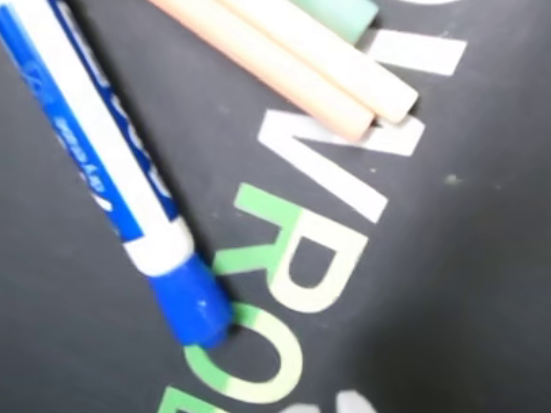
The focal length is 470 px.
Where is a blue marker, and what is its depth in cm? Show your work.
Position in the image: (79, 127)
Opposite edges: (65, 149), (125, 112)
Size in the image = sqrt((125 - 65)^2 + (149 - 112)^2) = 70 px
Physical size: about 1.7 cm
Distance from the camera = focal length * physical size / size in the image = 470 * 1.7 / 70 = 11.4 cm
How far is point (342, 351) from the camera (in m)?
0.147
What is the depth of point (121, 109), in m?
0.123
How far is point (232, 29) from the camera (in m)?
0.110
